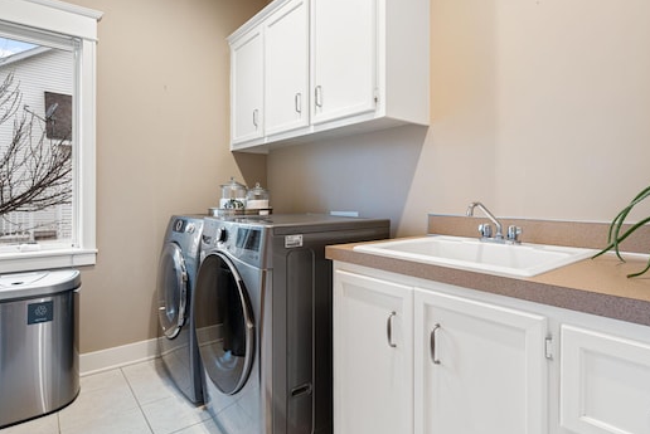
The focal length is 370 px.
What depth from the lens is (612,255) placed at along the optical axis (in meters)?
1.19

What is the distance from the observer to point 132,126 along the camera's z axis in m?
2.43

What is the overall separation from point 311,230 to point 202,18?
2.09 meters

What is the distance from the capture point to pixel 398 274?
117cm

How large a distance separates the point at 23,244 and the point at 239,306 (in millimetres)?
1553

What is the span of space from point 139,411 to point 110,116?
5.74 feet

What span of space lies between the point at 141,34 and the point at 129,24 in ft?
0.28

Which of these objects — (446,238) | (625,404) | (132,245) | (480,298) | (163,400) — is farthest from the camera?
(132,245)

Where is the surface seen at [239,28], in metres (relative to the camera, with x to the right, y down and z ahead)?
(-0.61, -1.36, 2.60)

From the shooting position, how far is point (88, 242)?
2310mm

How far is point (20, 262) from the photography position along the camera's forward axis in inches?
84.0

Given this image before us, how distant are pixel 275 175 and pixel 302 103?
40.7 inches

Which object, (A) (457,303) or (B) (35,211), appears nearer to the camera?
(A) (457,303)

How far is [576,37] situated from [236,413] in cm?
201

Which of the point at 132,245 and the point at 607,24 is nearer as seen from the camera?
the point at 607,24

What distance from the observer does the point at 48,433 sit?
178 centimetres

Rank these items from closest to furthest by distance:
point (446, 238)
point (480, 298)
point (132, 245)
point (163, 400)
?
1. point (480, 298)
2. point (446, 238)
3. point (163, 400)
4. point (132, 245)

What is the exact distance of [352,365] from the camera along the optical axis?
1340 millimetres

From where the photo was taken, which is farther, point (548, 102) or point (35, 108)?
point (35, 108)

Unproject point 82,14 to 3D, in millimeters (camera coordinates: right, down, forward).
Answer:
(-1467, -1231, 2210)

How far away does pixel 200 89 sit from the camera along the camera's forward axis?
2688mm

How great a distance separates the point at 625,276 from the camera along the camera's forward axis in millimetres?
905

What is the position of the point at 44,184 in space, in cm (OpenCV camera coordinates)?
(-170, -20, 226)
